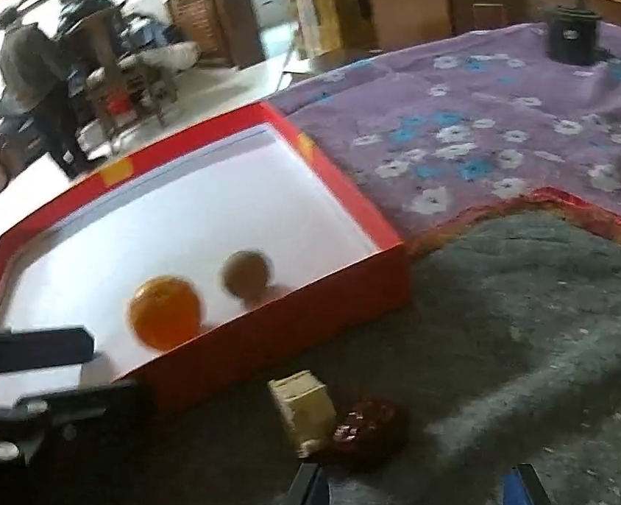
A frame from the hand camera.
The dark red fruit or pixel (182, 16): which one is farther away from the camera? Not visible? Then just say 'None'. pixel (182, 16)
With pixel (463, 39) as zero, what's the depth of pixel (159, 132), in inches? 97.1 inches
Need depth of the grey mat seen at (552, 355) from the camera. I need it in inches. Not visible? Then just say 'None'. 5.8 inches
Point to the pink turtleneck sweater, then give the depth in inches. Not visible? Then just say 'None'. None
